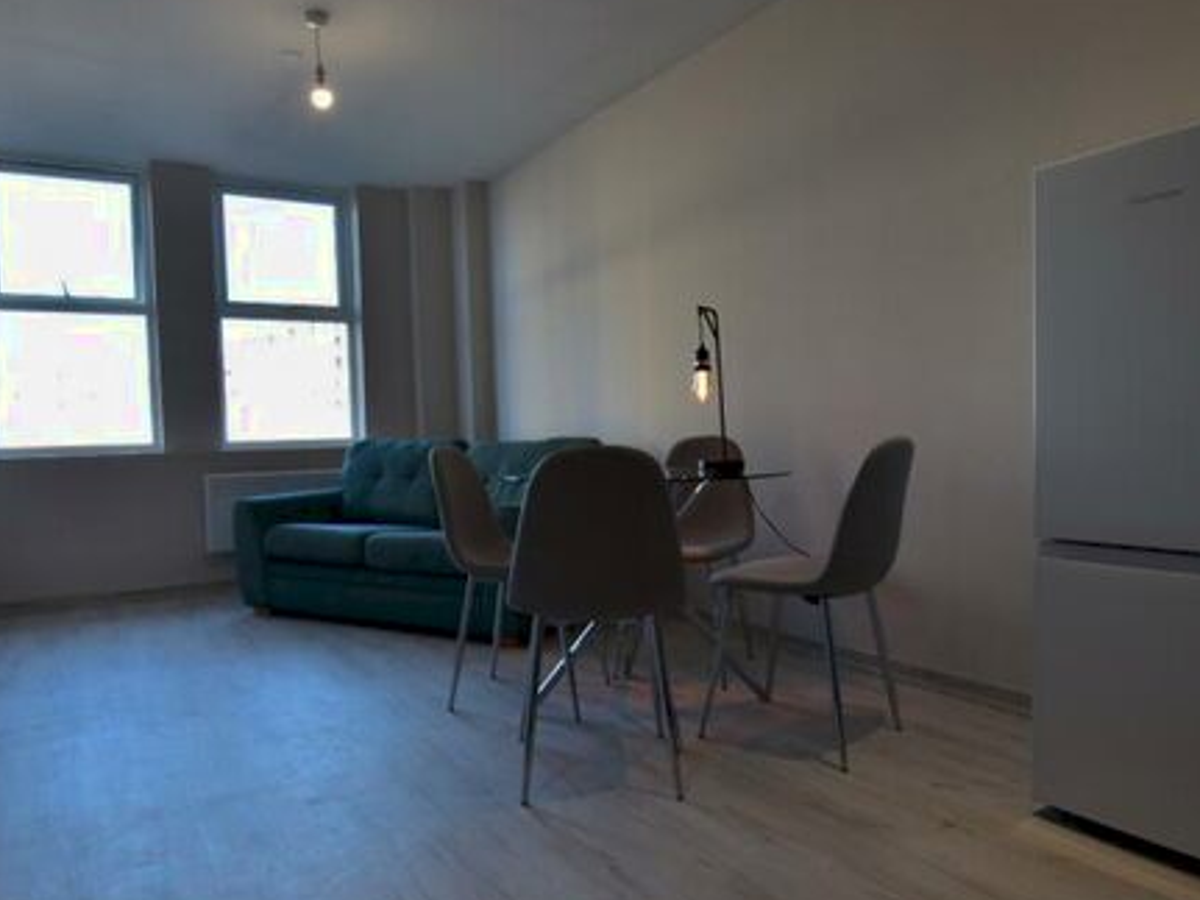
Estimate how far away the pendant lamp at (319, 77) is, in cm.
325.6
